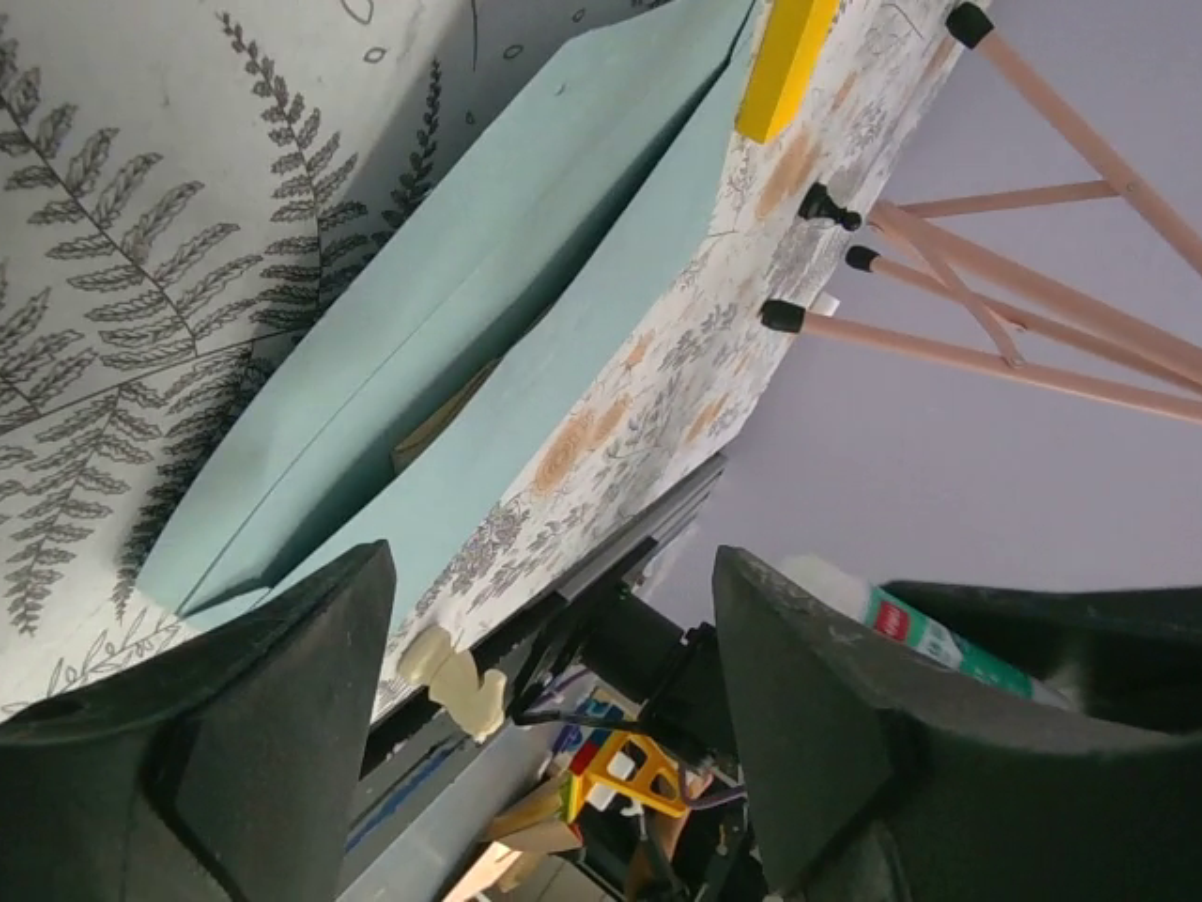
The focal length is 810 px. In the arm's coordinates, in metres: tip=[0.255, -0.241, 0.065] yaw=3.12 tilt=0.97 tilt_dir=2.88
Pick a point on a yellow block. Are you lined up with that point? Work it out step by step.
Yellow block: at (784, 94)
Going straight down, the gripper lands at: (329, 416)
Gap right in the picture ≈ 0.188 m
Gap up in the picture ≈ -0.032 m (as if seen from straight overhead; perspective puts the point's pixel above the landing spot)
Picture right, in the arm's axes = (cos(yaw), sin(yaw)) = (cos(3.12), sin(3.12)) = (-1.000, 0.022)
Picture up, in the arm's axes = (-sin(yaw), cos(yaw)) = (-0.022, -1.000)
Move = gap right × picture right + gap up × picture up = 0.188 × (-1.000, 0.022) + (-0.032) × (-0.022, -1.000) = (-0.187, 0.036) m
Goal = tip + move = (0.255, -0.241) + (-0.187, 0.036) = (0.068, -0.205) m
Distance to move = √((-0.187)² + 0.036²) = 0.190 m
Lined up (within 0.02 m)? 0.190 ≥ 0.02, so no
